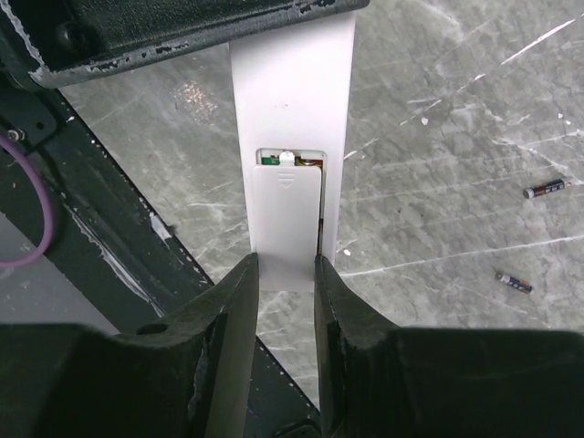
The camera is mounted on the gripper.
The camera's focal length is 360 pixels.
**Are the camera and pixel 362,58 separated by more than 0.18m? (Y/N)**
Y.

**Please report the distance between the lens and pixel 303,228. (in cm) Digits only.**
14.4

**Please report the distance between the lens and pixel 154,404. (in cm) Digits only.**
5.1

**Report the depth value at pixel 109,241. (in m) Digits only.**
0.349

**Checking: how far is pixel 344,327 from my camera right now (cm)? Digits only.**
7.4

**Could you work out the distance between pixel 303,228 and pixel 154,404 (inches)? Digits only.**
3.9

